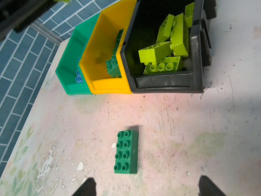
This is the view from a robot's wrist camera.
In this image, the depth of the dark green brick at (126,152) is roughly 22.2 centimetres.
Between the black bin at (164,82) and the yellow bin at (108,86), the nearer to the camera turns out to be the black bin.
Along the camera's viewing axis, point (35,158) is 46.2 centimetres out.
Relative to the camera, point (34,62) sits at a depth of 74.8 centimetres.
